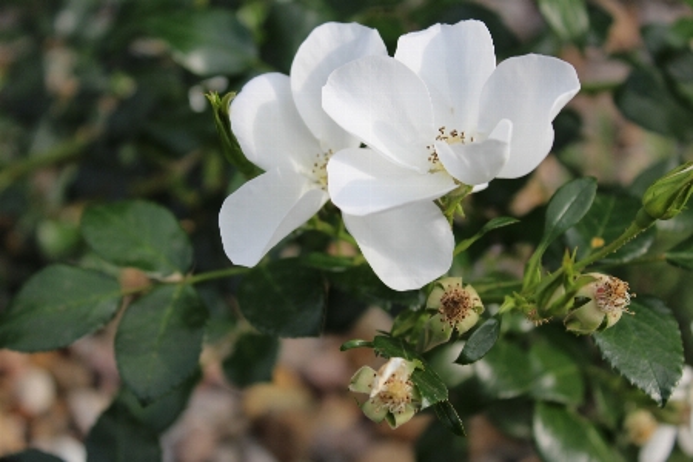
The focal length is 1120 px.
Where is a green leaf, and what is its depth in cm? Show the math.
Pixel: (160, 341)
Endpoints: (137, 396), (184, 285)
Size in the image = sqrt((184 - 137)**2 + (396 - 285)**2) = 121 px
Actual size ~ 3.2 cm
Distance from the camera = focal length * actual size / size in the image = 1120 * 3.2 / 121 = 29.6 cm
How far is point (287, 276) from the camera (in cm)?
29.9
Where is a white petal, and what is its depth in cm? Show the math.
Pixel: (379, 182)
Endpoints: (328, 179), (456, 187)
Size in the image = sqrt((456 - 328)**2 + (187 - 179)**2) = 128 px
Actual size ~ 2.8 cm
Distance from the camera = focal length * actual size / size in the image = 1120 * 2.8 / 128 = 24.5 cm
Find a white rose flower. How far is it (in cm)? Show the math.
Pixel: (436, 127)
Endpoints: (331, 197), (544, 56)
Size in the image = sqrt((544 - 331)**2 + (197 - 56)**2) = 255 px
Actual size ~ 5.8 cm
Distance from the camera = focal length * actual size / size in the image = 1120 * 5.8 / 255 = 25.5 cm
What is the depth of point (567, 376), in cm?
34.5
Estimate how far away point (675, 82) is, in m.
0.350
